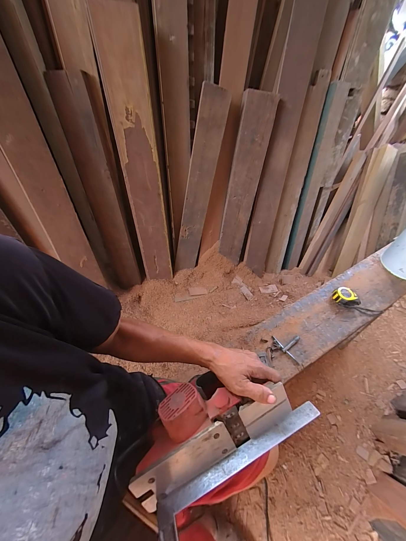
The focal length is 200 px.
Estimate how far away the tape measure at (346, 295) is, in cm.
72.4
